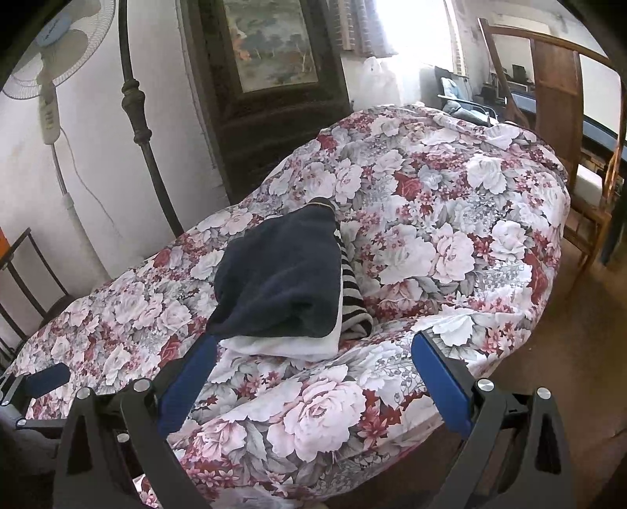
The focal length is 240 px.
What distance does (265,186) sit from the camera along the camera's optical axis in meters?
0.670

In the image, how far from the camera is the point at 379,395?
0.619ft

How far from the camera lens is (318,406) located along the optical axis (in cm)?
19.3

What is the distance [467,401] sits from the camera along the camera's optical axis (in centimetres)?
6.0

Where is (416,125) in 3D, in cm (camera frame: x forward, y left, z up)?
(46.5, -23.8, 33.2)

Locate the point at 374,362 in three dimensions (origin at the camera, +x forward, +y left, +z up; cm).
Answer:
(22.3, -5.9, -9.6)

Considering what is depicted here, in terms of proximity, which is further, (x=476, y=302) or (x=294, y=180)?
(x=294, y=180)

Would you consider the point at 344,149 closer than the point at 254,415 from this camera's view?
No

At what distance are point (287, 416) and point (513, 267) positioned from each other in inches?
13.20

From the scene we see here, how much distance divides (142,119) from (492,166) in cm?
89.8

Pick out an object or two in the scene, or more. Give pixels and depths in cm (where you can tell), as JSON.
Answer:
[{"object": "navy garment", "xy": [282, 282], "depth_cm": 24.9}, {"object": "metal bedpost", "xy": [145, 145], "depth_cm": 53.8}, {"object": "wooden chair", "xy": [568, 118]}, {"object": "painting", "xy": [270, 78], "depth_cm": 66.4}, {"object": "standing fan", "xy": [51, 78]}]

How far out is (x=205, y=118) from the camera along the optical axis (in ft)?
2.247

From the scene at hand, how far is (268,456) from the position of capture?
0.529 feet

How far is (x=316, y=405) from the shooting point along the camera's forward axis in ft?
0.636

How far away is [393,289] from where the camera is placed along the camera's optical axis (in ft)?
1.173

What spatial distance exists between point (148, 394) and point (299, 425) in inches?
6.43

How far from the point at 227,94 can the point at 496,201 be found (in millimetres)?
815

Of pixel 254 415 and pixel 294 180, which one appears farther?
pixel 294 180
